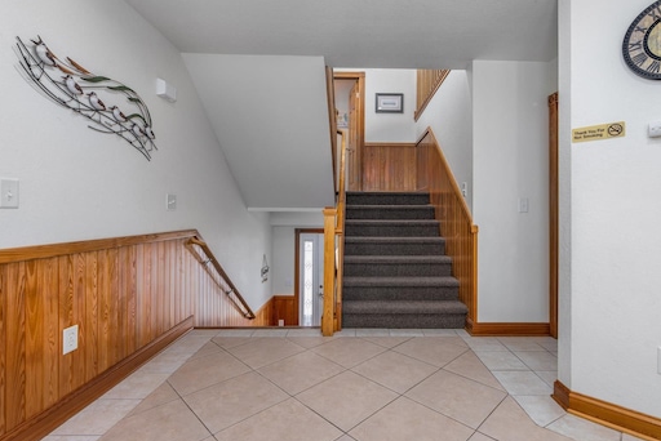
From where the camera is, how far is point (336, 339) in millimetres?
2400

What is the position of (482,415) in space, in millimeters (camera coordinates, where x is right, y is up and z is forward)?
(750, -951, 1462)

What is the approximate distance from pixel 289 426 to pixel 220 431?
306mm

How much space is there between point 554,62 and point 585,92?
1231mm

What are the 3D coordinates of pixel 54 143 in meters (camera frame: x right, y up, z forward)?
(-1.24, 0.36, 1.54)

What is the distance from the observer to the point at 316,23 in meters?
1.97

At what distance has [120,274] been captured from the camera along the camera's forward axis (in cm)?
195

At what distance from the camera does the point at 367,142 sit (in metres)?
5.38

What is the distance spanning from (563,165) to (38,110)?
248 centimetres

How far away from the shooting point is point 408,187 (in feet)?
17.2

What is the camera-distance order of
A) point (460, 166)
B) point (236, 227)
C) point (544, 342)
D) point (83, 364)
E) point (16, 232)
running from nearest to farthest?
point (16, 232) → point (83, 364) → point (544, 342) → point (460, 166) → point (236, 227)

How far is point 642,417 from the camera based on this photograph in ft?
4.10

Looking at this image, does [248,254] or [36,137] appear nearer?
[36,137]

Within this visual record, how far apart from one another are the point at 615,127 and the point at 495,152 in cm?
108

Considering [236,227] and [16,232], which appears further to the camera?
[236,227]

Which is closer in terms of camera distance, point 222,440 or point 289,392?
point 222,440

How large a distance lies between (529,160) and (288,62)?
7.01 ft

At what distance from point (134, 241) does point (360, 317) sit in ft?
5.62

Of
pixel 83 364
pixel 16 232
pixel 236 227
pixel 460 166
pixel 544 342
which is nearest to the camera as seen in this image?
pixel 16 232

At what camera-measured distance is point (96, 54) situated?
174 centimetres

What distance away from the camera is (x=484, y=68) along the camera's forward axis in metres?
2.33

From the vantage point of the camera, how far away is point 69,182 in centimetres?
161

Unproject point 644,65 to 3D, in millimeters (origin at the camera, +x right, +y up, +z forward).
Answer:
(1395, 690, 1182)
